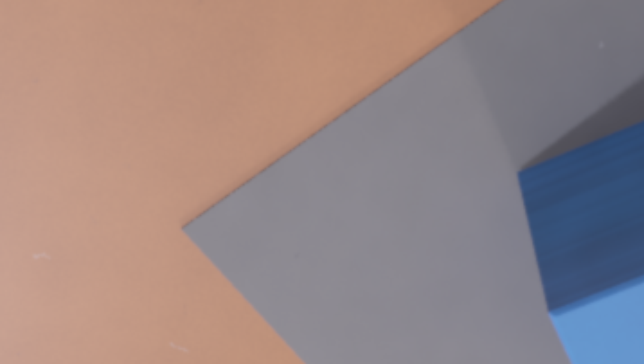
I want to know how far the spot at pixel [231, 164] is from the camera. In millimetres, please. approx. 269 mm
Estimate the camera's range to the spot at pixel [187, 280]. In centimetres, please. approx. 28.1 cm
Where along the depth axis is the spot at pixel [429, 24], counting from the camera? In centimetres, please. approx. 25.4 cm
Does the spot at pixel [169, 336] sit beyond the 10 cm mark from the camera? yep
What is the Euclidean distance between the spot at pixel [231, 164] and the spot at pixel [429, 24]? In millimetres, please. approx. 51 mm
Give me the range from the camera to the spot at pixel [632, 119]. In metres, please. approx. 0.259 m
